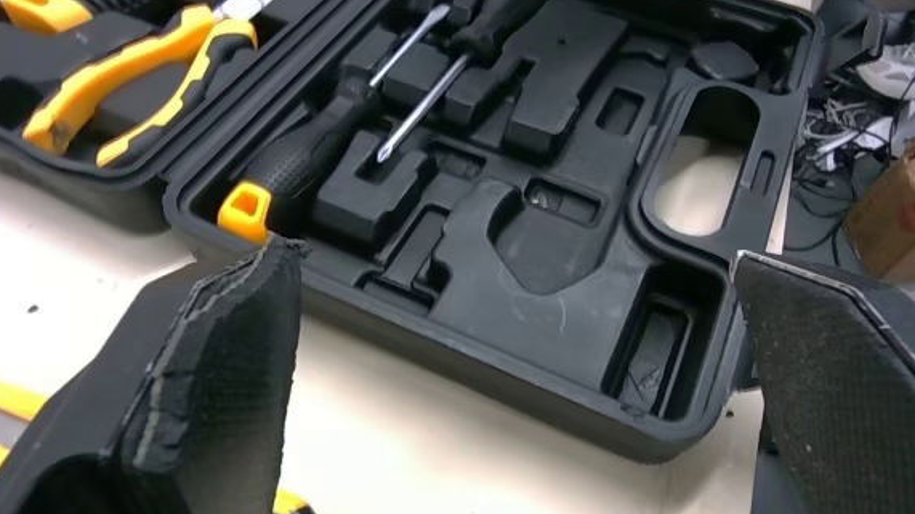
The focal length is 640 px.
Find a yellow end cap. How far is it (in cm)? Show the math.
Location: (42, 10)
Edges: (5, 11), (87, 11)
Size in the image = 87 − 5 = 82 px
Physical size ≈ 3.4 cm
Depth = focal length × physical size / size in the image = 640 × 3.4 / 82 = 26.5 cm
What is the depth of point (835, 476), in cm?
7.4
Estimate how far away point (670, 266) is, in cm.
21.3
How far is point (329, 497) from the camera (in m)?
0.188
